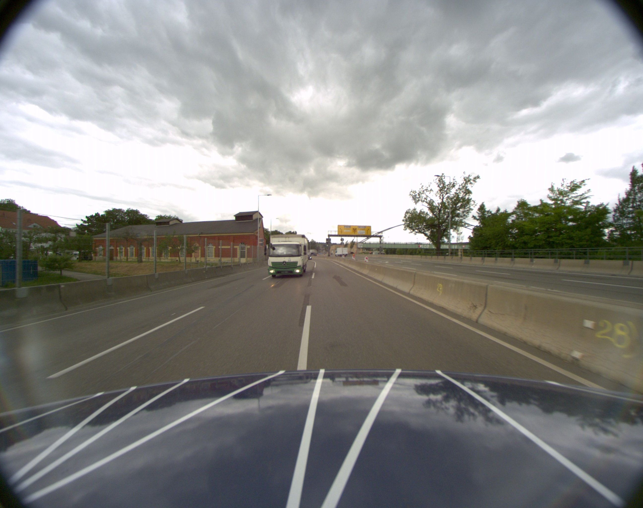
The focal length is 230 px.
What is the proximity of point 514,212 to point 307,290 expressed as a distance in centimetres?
2635

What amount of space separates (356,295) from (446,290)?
3564 millimetres

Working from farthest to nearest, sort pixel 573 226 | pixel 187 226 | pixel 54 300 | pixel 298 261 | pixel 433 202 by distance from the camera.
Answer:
pixel 187 226 → pixel 433 202 → pixel 573 226 → pixel 298 261 → pixel 54 300

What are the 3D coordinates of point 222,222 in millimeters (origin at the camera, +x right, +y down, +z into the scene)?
(-20288, -6992, 45882)

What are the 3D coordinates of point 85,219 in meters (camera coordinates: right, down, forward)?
(-63.71, -9.80, 60.68)

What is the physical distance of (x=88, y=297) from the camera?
7722 millimetres

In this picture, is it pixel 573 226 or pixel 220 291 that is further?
pixel 573 226

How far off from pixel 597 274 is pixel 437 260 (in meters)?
18.6

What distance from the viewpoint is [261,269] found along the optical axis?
92.2 feet

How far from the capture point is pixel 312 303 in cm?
774

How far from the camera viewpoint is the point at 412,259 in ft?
126

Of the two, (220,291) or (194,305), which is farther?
(220,291)

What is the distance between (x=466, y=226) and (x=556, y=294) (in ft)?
129

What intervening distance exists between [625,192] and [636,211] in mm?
3895

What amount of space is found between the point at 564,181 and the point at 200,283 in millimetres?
31154

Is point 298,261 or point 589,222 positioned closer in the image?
point 298,261

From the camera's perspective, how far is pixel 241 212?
45.4m

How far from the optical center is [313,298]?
8.58 meters

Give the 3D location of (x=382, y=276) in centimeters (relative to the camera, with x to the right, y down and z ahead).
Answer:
(321, 108, 1205)

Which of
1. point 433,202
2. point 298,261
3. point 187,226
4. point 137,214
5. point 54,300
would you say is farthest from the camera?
point 137,214

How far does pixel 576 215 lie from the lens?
1828 cm

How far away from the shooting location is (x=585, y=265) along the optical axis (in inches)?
540

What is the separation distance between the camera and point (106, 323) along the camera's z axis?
6.00m
